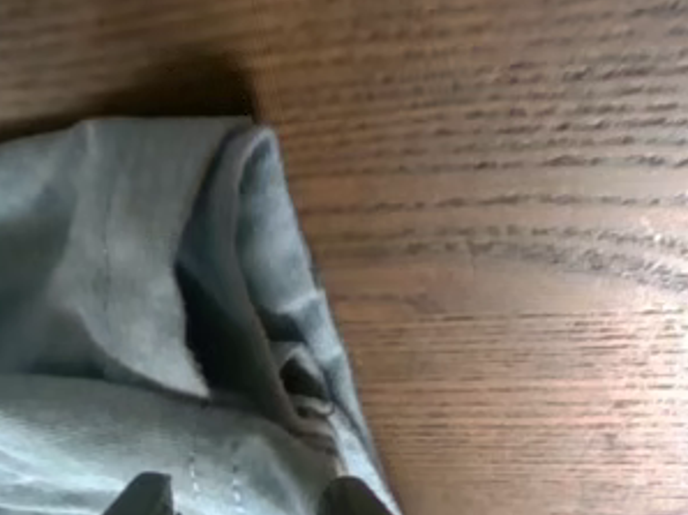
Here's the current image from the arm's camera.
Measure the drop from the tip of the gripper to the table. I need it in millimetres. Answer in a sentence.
The fingertips are 46 mm off the table.
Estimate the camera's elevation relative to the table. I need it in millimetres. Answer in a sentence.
The camera is 104 mm above the table.
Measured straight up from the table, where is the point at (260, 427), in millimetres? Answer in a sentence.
Measured up from the table, the point at (260, 427) is at 17 mm.
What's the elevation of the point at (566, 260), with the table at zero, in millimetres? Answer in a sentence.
Relative to the table, the height of the point at (566, 260) is 0 mm.
